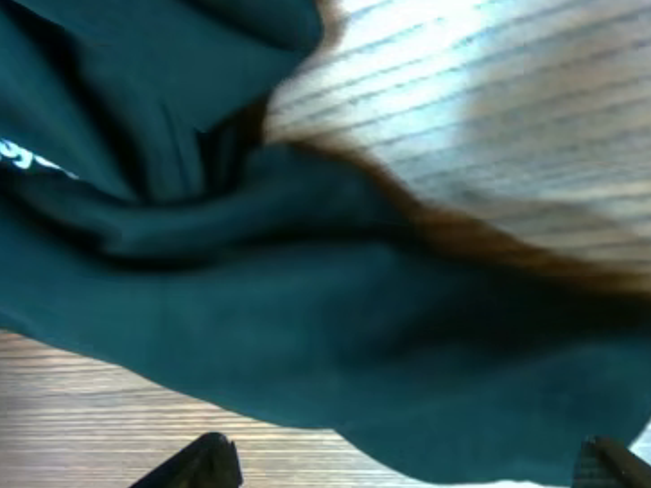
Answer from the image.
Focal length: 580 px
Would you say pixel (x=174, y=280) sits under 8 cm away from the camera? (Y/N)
N.
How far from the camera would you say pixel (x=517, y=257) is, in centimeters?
Roughly 21.7 cm from the viewpoint.
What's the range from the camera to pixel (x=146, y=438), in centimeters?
That's 33.3 cm.
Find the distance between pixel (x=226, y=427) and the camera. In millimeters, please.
It's about 310 mm away.
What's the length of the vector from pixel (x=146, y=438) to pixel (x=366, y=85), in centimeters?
Best guess: 23.4 cm.
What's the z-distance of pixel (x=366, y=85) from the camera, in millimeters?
That's 211 mm.
